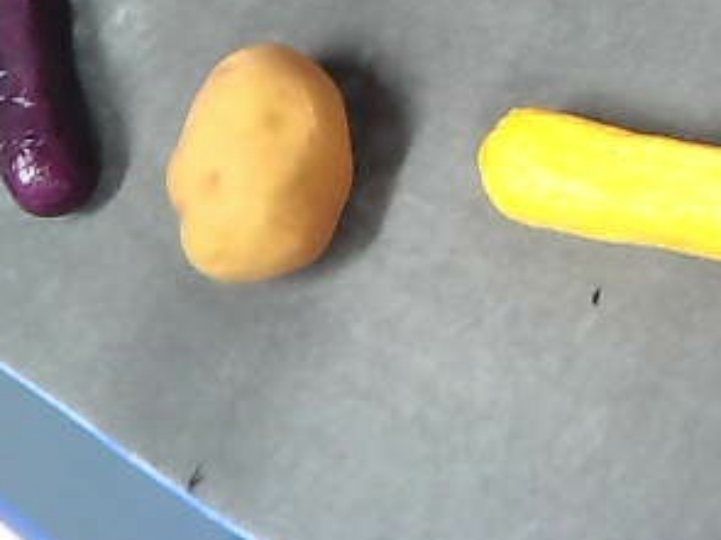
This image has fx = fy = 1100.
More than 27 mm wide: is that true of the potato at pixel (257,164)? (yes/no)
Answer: Yes
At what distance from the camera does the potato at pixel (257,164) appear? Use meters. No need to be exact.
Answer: About 0.38 m.
